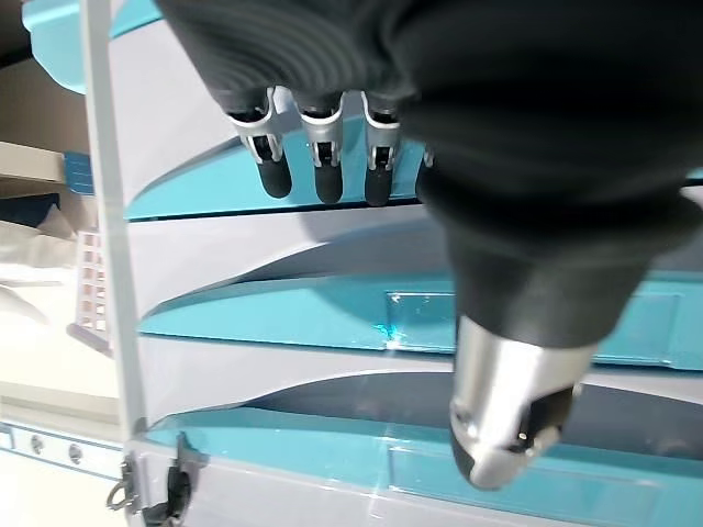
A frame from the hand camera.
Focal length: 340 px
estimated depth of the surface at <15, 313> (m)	0.918
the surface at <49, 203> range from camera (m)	0.994
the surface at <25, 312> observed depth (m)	0.932
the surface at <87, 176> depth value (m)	1.009
